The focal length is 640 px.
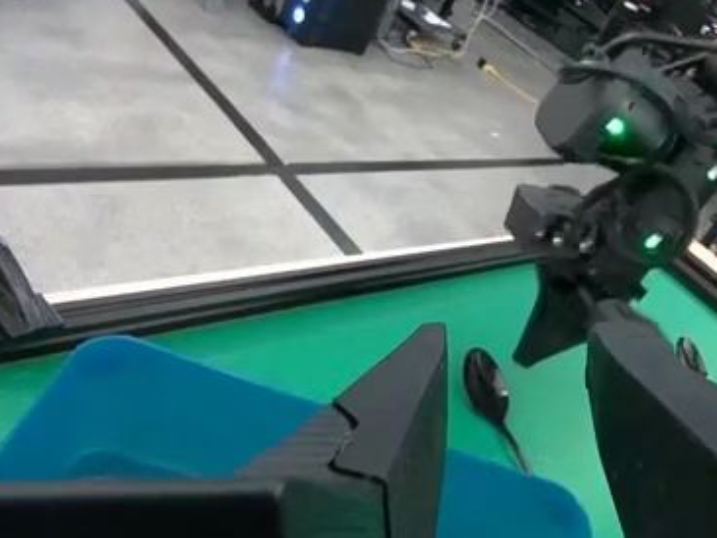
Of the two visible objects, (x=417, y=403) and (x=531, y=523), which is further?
(x=531, y=523)

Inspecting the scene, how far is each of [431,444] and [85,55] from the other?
256.2 cm

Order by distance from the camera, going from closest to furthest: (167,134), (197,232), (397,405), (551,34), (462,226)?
(397,405) < (197,232) < (167,134) < (462,226) < (551,34)

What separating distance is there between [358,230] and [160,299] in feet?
5.600

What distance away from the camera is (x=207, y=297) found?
1.400ft

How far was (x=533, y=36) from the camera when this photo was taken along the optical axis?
5.101m

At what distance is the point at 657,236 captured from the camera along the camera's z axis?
1.260 ft

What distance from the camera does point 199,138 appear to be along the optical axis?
219.1 cm

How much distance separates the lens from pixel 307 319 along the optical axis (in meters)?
0.463

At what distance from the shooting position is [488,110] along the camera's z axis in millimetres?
3546

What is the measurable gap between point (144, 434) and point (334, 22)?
316.2 centimetres

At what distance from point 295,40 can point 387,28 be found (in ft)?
2.320

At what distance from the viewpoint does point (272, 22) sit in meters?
3.308

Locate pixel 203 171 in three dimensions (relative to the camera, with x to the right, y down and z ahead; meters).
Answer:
(-0.468, -0.302, 2.047)

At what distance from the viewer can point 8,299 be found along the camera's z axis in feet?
1.155

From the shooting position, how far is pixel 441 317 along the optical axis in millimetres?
520

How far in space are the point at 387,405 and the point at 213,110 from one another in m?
2.422

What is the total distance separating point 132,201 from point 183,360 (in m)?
1.612

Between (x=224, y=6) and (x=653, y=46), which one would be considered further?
(x=224, y=6)

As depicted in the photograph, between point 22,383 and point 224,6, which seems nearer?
point 22,383

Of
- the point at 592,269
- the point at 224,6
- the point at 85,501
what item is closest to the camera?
the point at 85,501

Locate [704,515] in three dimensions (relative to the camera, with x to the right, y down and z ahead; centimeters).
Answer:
(3.6, 2.6, 6.2)

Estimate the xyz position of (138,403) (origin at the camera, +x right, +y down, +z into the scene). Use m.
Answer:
(-0.099, 0.061, 0.314)
